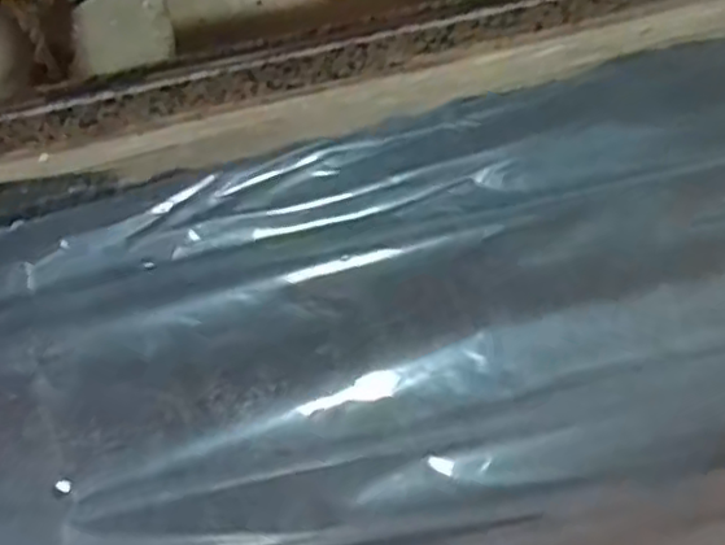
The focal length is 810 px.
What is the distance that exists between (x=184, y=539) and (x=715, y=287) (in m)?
0.245

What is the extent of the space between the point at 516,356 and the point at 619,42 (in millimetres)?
196

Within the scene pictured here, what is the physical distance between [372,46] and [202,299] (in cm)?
15.5

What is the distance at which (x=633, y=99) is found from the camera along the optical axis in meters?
0.407

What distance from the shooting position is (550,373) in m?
0.342

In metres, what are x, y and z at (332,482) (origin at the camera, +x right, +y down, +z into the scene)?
(-0.012, 0.082, 0.322)

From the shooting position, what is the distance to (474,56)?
43.2 centimetres

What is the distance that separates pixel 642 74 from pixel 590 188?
3.17 inches

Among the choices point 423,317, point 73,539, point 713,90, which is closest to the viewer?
point 73,539

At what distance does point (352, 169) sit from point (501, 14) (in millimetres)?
115

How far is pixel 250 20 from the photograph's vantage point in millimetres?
432

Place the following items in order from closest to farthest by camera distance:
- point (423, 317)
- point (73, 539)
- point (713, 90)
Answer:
point (73, 539)
point (423, 317)
point (713, 90)

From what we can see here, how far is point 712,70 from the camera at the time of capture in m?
0.410

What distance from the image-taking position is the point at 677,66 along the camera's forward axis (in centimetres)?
41.5

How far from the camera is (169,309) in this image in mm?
367

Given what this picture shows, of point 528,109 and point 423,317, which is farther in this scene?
point 528,109

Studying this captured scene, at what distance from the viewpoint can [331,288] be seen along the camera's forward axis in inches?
14.25

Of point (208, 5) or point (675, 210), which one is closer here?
point (675, 210)

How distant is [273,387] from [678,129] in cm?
23.5

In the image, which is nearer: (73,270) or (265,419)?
(265,419)

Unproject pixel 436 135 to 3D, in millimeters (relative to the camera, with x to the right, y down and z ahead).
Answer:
(37, -68, 400)

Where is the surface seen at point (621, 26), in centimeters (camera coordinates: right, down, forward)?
(14.2, -13.5, 43.6)

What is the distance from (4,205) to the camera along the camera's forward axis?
0.402 m
